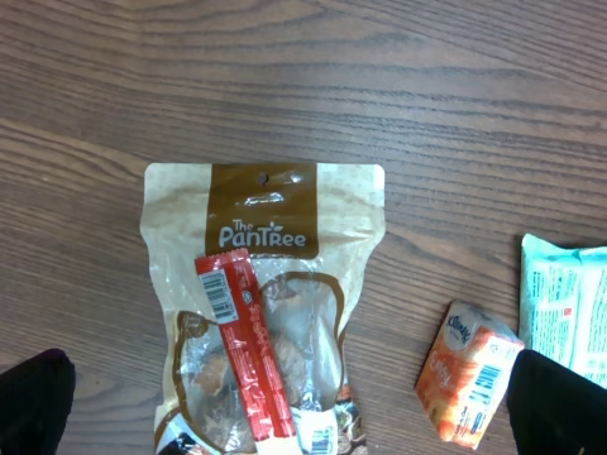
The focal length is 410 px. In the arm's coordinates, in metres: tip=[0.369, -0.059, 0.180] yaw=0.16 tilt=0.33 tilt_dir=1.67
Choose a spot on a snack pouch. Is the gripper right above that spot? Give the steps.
Snack pouch: at (299, 212)
Spot straight below the gripper: (278, 249)
Offset right in the image ≈ 0.014 m
Offset up in the image ≈ 0.021 m
Image right, in the arm's axes = (cos(yaw), sin(yaw)) = (cos(0.16), sin(0.16)) = (0.987, 0.159)
Image up, in the arm's axes = (-sin(yaw), cos(yaw)) = (-0.159, 0.987)
Move = offset right × image right + offset up × image up = 0.014 × (0.987, 0.159) + 0.021 × (-0.159, 0.987) = (0.010, 0.023) m
Target = tip + move = (0.369, -0.059) + (0.010, 0.023) = (0.379, -0.036) m
Distance to move = √(0.010² + 0.023²) = 0.025 m
Lined up (within 0.02 m)? 0.025 ≥ 0.02, so no
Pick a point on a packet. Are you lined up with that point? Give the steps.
Packet: at (584, 292)
Spot straight below the gripper: (278, 249)
Offset right in the image ≈ 0.195 m
Offset up in the image ≈ -0.027 m
Image right, in the arm's axes = (cos(yaw), sin(yaw)) = (cos(0.16), sin(0.16)) = (0.987, 0.159)
Image up, in the arm's axes = (-sin(yaw), cos(yaw)) = (-0.159, 0.987)
Move = offset right × image right + offset up × image up = 0.195 × (0.987, 0.159) + (-0.027) × (-0.159, 0.987) = (0.197, 0.004) m
Target = tip + move = (0.369, -0.059) + (0.197, 0.004) = (0.566, -0.055) m
Distance to move = √(0.197² + 0.004²) = 0.197 m
Lined up (within 0.02 m)? 0.197 ≥ 0.02, so no
